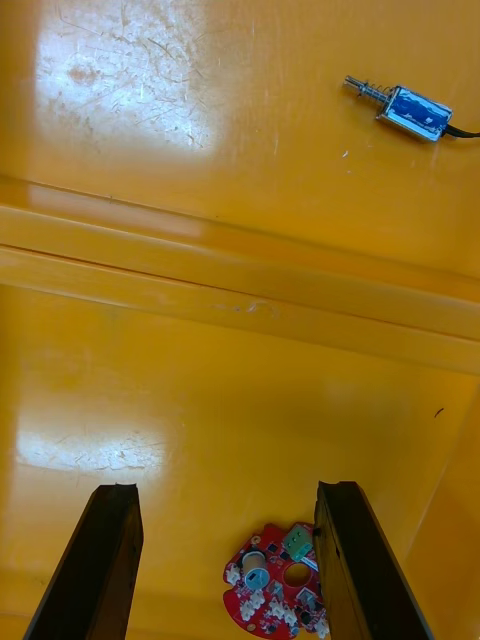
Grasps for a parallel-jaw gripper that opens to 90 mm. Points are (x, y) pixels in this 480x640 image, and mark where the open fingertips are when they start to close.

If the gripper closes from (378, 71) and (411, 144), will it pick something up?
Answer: No

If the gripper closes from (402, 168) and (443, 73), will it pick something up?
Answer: Yes

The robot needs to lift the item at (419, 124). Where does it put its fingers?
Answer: [[376, 146], [415, 69]]

